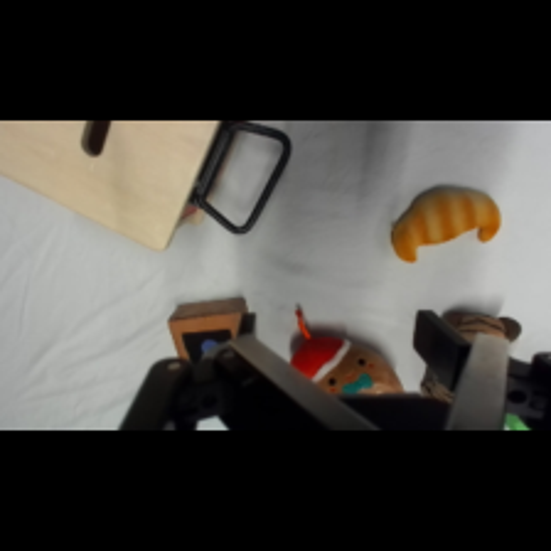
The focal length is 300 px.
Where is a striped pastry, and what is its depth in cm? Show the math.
Pixel: (441, 215)
Opposite edges: (435, 190), (449, 239)
Size in pixels = √((449 − 435)² + (239 − 190)²) = 51 px
True size ≈ 5.4 cm
Distance from the camera = focal length × true size / size in pixels = 300 × 5.4 / 51 = 31.8 cm
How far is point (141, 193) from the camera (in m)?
0.230
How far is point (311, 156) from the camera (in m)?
0.315
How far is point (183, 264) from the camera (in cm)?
36.4
